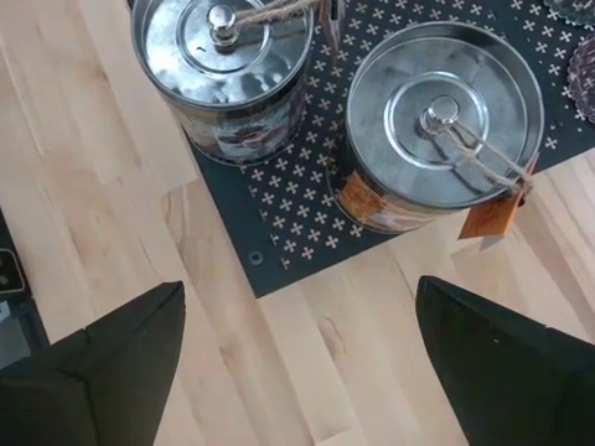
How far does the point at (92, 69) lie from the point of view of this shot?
15.5 inches
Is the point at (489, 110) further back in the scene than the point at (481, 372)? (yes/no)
yes
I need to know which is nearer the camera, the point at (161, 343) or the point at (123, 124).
the point at (161, 343)
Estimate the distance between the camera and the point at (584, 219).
15.3 inches
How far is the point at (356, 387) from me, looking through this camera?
14.5 inches
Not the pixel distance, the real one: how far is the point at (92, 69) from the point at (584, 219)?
19.6 inches
